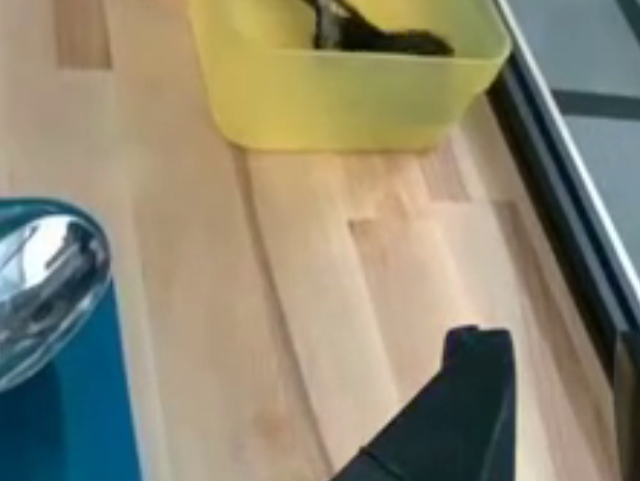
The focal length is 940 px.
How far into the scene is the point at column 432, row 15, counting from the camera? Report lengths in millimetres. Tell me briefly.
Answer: Looks like 476 millimeters.
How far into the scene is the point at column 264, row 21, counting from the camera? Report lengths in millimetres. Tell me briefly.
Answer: Looks like 476 millimeters.
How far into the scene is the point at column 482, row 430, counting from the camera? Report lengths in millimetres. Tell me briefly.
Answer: Looks like 78 millimeters.
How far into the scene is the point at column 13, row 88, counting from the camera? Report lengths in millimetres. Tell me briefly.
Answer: Looks like 414 millimeters.
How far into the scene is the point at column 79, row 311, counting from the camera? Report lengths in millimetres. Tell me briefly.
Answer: Looks like 285 millimeters.
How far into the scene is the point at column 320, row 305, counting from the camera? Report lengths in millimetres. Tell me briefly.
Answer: Looks like 384 millimeters.
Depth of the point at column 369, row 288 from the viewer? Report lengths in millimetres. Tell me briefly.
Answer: Maybe 395 millimeters.
